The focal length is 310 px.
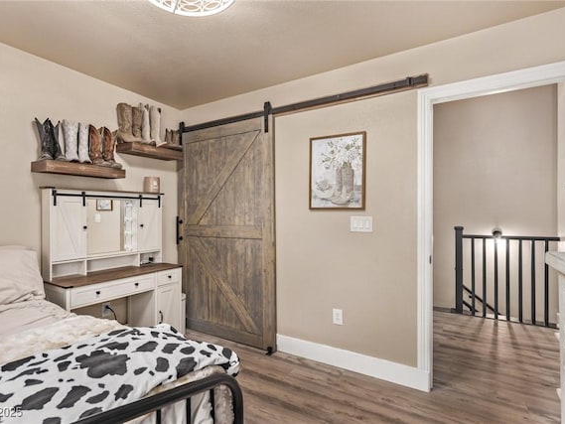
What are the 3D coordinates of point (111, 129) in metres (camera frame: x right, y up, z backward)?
(-1.71, 0.82, -3.10)

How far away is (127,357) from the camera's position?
1137mm

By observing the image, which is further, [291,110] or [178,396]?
[291,110]

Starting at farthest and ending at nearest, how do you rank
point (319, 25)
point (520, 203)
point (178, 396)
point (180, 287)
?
point (520, 203) > point (180, 287) > point (319, 25) > point (178, 396)

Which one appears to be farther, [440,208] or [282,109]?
[440,208]

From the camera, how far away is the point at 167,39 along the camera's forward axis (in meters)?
2.24

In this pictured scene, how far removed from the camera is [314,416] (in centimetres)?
198

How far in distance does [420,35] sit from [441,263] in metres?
3.89

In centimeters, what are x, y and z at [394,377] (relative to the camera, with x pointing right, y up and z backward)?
(87, -129, -238)

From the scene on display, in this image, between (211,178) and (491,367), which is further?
(211,178)

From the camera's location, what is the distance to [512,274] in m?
4.68

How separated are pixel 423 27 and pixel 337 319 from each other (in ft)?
7.61

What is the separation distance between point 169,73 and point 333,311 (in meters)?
2.59

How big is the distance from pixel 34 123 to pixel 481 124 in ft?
18.4

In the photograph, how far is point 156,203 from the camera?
3329 millimetres

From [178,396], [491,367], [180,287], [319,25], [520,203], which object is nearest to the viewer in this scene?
[178,396]

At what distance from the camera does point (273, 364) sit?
2.69m

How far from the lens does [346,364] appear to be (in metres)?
2.60

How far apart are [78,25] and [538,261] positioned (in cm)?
585

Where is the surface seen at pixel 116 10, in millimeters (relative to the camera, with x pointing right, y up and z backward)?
(-1035, 1258, -1930)

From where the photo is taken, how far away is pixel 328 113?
2.73 m

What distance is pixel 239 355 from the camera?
113 inches

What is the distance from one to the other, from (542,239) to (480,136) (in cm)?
184
